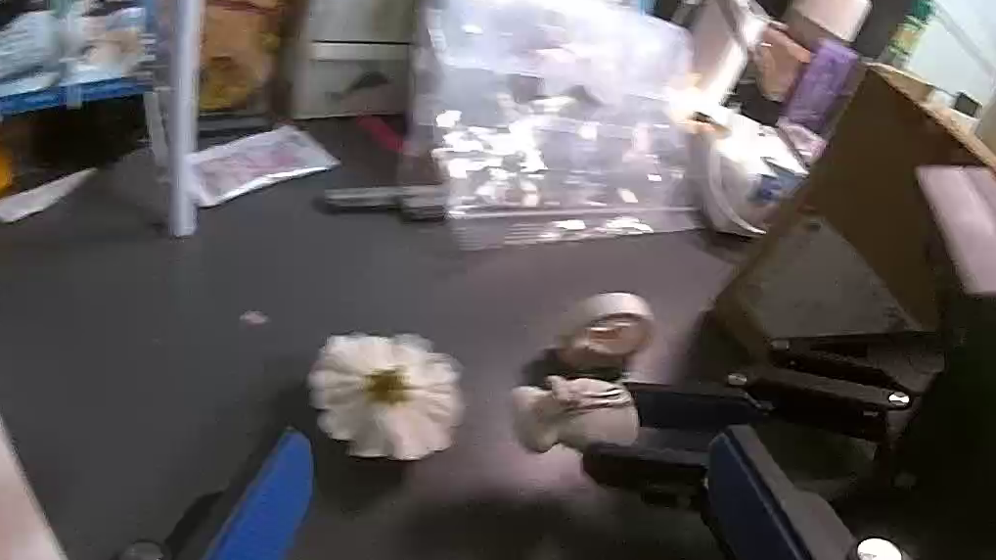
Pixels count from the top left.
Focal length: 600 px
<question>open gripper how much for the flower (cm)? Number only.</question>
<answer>5.8</answer>
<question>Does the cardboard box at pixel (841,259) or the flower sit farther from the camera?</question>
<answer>cardboard box</answer>
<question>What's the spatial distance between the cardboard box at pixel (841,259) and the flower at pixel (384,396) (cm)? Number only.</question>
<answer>23.1</answer>
